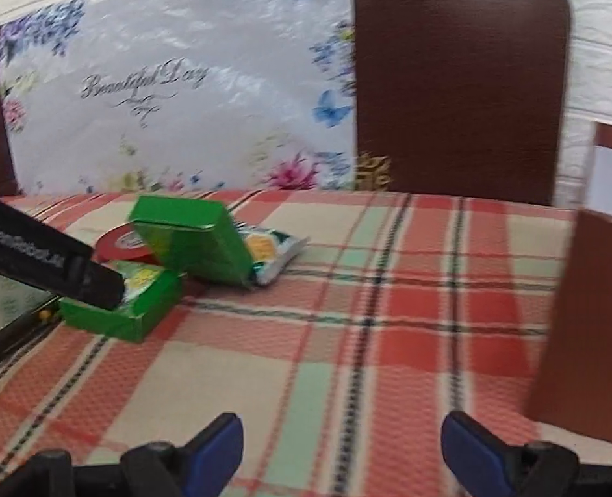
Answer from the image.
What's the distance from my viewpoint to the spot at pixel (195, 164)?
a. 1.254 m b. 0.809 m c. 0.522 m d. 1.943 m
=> c.
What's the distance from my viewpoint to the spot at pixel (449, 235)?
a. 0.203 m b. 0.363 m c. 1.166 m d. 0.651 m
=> b.
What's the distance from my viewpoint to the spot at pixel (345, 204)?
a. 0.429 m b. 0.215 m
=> a.
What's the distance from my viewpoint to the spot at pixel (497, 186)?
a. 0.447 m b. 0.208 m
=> a.
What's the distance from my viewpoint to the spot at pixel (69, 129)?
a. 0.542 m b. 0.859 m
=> a.
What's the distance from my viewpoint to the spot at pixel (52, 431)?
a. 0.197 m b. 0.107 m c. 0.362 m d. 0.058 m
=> a.
